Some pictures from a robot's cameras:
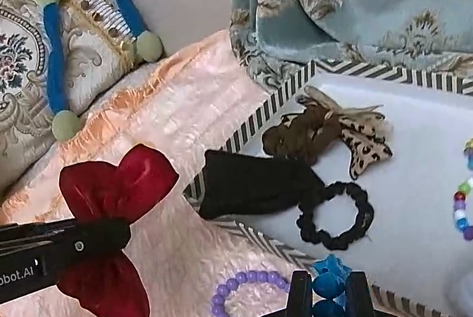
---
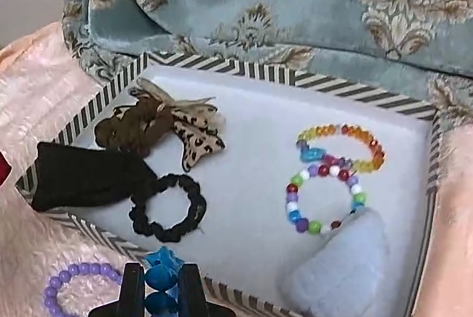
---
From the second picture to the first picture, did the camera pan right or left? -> left
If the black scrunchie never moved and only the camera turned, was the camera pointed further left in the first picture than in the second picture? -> yes
